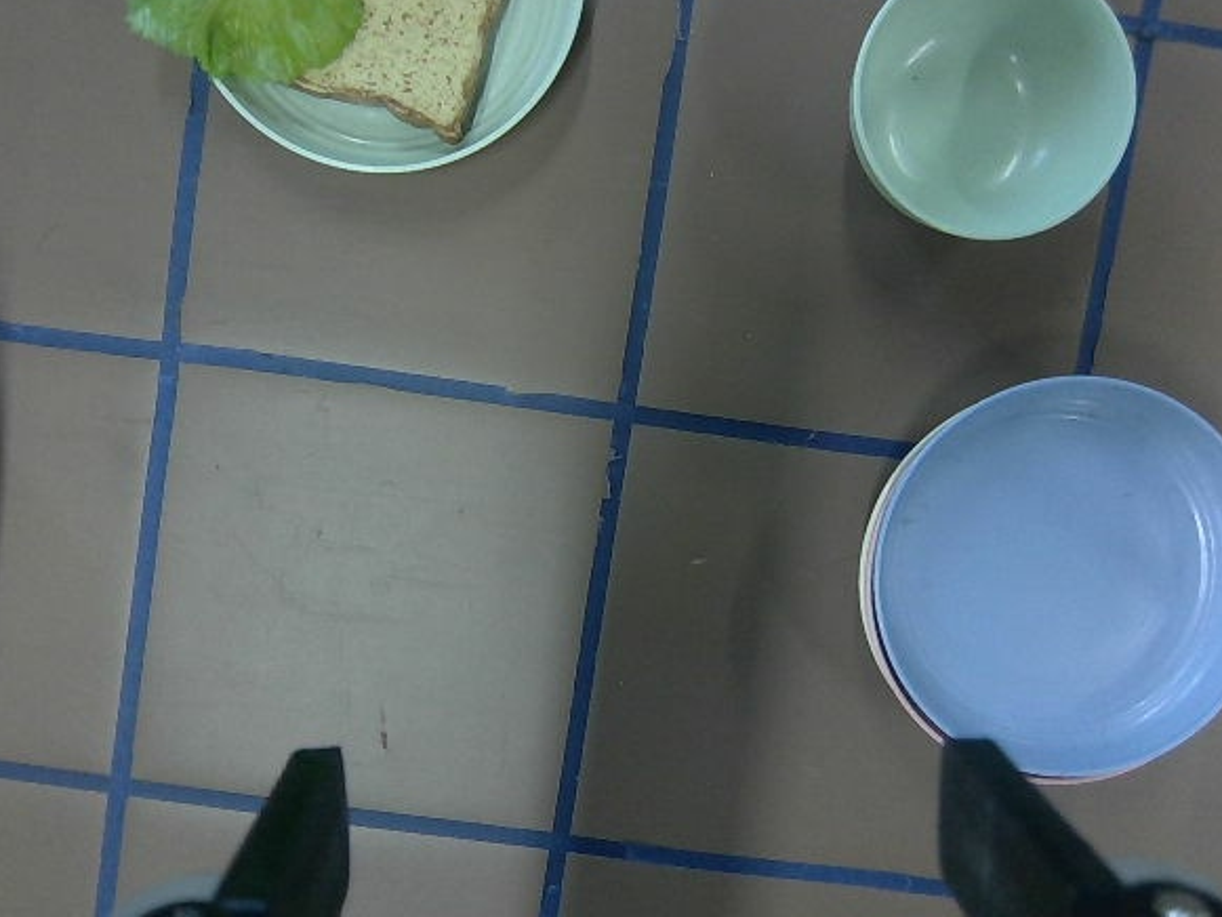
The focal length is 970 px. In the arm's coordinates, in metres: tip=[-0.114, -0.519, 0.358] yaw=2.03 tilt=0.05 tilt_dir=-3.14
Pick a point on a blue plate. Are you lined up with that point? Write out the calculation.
Blue plate: pixel (1052, 592)
Spot straight below the gripper: (570, 479)
Error right in the picture ≈ 0.260 m
Error up in the picture ≈ -0.064 m
Picture right, in the arm's axes = (cos(yaw), sin(yaw)) = (cos(2.03), sin(2.03)) = (-0.443, 0.896)
Picture up, in the arm's axes = (-sin(yaw), cos(yaw)) = (-0.896, -0.443)
Move = error right * picture right + error up * picture up = 0.260 * (-0.443, 0.896) + (-0.064) * (-0.896, -0.443) = (-0.058, 0.261) m
Target = tip + move = (-0.114, -0.519) + (-0.058, 0.261) = (-0.172, -0.258) m
Length of the move = sqrt((-0.058)^2 + 0.261^2) = 0.267 m
Lined up (within 0.02 m)? 0.267 >= 0.02, so no
